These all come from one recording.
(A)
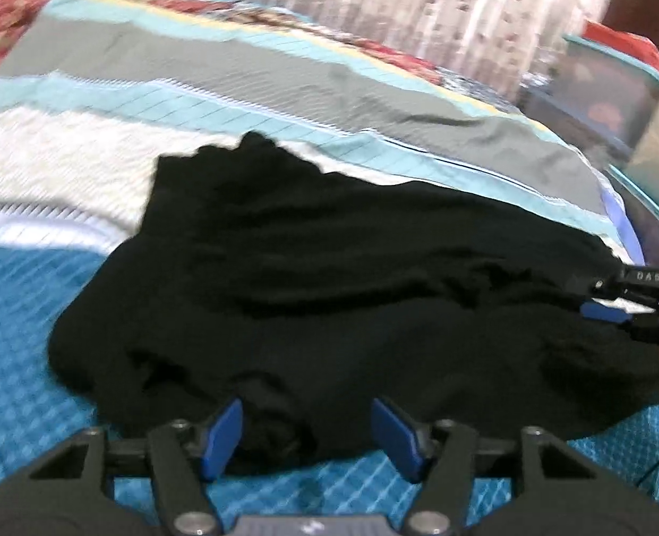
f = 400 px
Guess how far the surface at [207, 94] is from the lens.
0.558 m.

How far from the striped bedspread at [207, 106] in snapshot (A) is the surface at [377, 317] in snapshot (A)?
0.441 m.

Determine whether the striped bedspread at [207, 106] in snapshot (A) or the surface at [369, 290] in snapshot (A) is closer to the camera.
The surface at [369, 290] in snapshot (A).

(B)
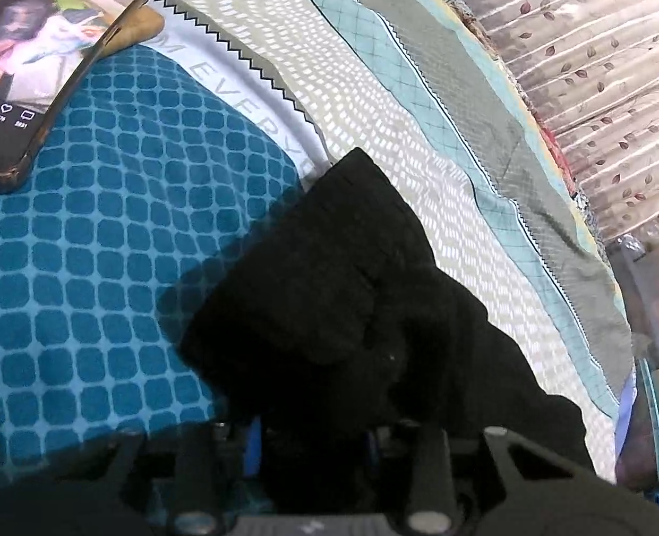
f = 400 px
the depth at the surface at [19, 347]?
0.085 m.

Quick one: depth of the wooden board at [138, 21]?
0.175 m.

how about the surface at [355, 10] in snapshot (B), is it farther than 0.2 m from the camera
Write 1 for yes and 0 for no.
1

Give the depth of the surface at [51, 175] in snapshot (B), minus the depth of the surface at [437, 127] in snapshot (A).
-0.598 m.

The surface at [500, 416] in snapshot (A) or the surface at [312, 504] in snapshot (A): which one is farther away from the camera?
The surface at [500, 416] in snapshot (A).

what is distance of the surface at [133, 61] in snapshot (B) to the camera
0.171 m.

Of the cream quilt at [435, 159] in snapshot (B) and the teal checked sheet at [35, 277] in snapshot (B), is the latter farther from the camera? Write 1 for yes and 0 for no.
0

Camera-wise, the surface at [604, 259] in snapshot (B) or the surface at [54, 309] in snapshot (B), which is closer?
The surface at [54, 309] in snapshot (B).

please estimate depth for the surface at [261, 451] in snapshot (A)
0.173 m.

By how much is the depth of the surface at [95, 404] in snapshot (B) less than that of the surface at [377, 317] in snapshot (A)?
0.194 m.

